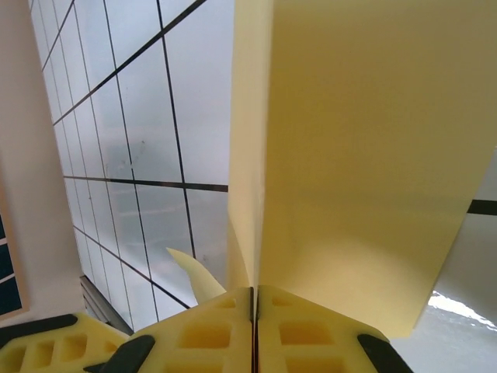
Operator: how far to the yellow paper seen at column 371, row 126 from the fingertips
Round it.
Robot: The separation between the fingertips and the yellow paper seen at column 371, row 126 measures 7 centimetres.
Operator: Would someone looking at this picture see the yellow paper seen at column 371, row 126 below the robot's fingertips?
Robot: No.
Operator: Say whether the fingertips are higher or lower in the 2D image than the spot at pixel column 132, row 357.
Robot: In the 2D image, the fingertips appear higher than the spot at pixel column 132, row 357.
